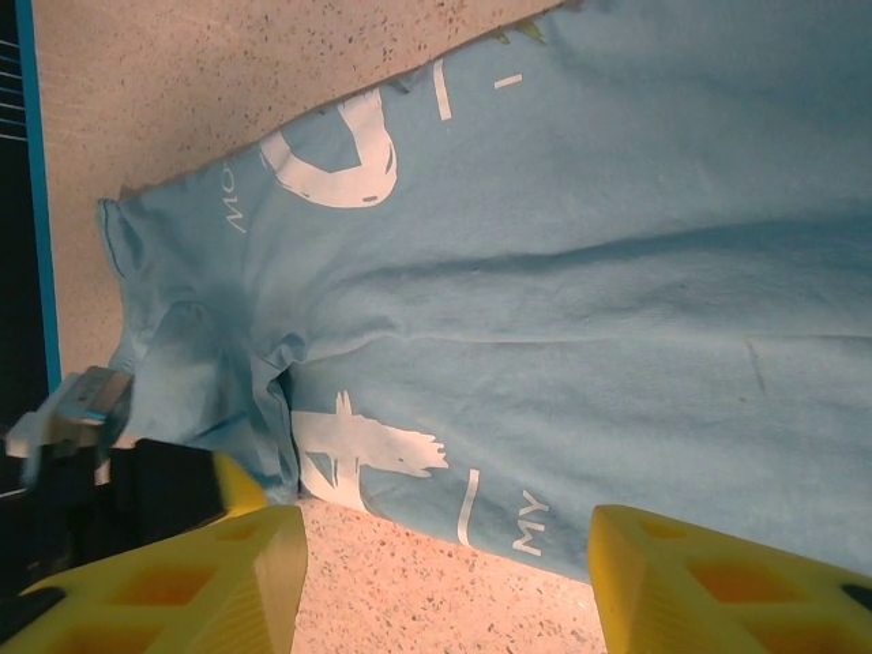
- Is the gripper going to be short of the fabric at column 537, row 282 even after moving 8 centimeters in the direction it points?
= yes
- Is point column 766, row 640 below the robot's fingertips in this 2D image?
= yes
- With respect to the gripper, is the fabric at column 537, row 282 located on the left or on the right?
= right
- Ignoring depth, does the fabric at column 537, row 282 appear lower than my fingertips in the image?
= no
